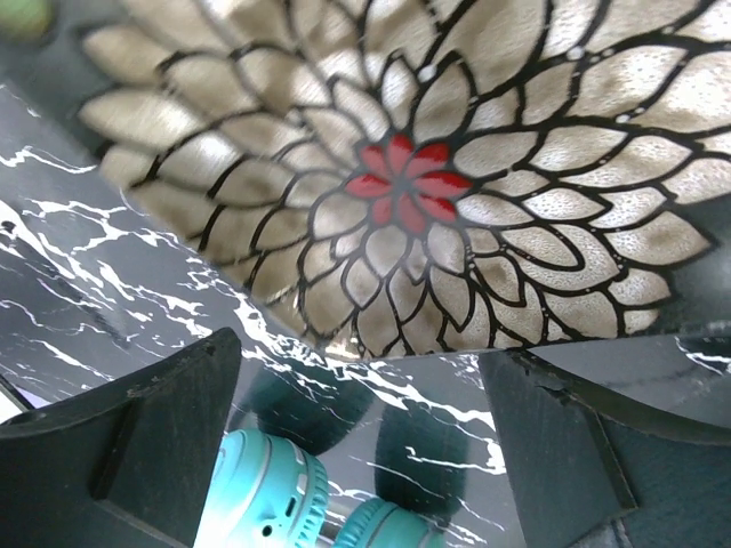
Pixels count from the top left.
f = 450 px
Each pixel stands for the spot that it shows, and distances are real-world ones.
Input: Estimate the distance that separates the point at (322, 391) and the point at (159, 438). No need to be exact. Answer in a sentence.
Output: The point at (322, 391) and the point at (159, 438) sit about 13 cm from each other.
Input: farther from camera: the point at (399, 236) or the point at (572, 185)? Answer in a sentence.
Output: In terms of distance to the camera, between the point at (399, 236) and the point at (572, 185) the larger belongs to the point at (399, 236).
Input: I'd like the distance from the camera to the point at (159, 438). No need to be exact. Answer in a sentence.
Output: From the viewpoint of this photo, the point at (159, 438) is 9 cm away.
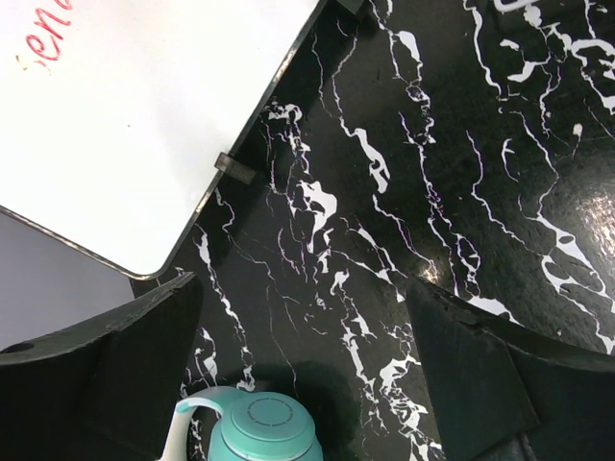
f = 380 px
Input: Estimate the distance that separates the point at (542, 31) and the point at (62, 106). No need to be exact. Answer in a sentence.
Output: The point at (542, 31) and the point at (62, 106) sit about 33 cm from each other.
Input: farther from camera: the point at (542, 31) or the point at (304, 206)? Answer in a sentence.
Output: In terms of distance to the camera, between the point at (542, 31) and the point at (304, 206) the larger belongs to the point at (304, 206).
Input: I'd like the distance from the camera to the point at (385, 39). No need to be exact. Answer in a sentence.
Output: From the viewpoint of this photo, the point at (385, 39) is 27 cm away.
